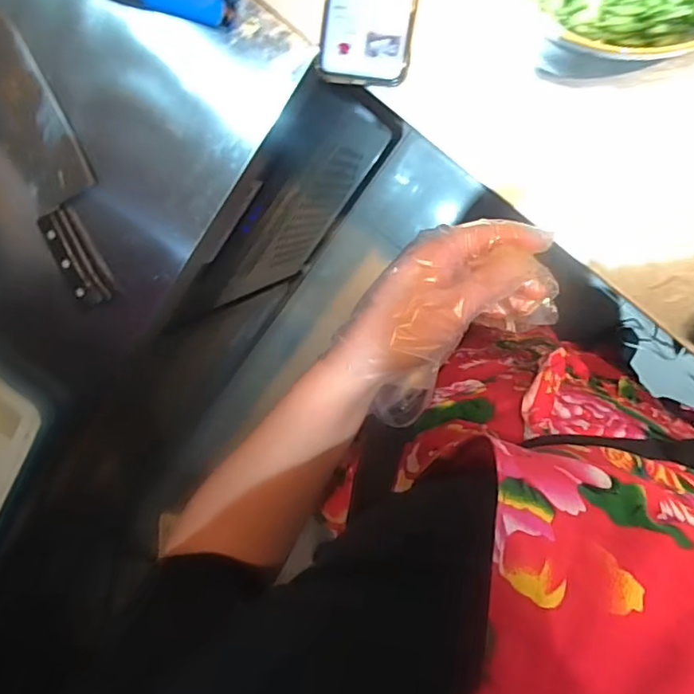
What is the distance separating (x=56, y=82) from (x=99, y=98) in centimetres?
5.0

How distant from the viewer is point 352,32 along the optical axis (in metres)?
0.44

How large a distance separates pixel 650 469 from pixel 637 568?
0.492ft

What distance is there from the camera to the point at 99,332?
55.8cm

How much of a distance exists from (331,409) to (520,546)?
159 millimetres

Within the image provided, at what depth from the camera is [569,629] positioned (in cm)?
18.6

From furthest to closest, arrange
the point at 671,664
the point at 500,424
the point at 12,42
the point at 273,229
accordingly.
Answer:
the point at 273,229 > the point at 12,42 > the point at 500,424 > the point at 671,664

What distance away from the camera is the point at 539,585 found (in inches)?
7.82

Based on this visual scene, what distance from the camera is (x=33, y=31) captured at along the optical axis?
0.51 metres

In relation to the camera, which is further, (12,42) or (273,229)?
(273,229)

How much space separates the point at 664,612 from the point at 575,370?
0.34 metres

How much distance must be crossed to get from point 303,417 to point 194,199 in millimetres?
265

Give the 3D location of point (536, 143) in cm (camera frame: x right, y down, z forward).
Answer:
(16.9, -18.2, 48.2)

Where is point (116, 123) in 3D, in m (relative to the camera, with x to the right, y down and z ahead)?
(-0.214, -0.209, 0.509)

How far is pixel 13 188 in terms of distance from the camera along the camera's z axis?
0.55m

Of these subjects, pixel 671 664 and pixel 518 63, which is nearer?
pixel 671 664

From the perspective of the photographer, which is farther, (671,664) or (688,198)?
(688,198)

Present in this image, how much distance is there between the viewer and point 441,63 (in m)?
0.46

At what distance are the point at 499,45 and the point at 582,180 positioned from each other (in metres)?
0.14

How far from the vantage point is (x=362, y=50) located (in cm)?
44.4

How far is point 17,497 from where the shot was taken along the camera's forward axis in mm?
644

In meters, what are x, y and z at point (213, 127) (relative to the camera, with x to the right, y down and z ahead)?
(-0.119, -0.197, 0.488)

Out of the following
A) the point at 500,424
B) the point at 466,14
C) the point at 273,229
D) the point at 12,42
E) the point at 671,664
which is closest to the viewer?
the point at 671,664
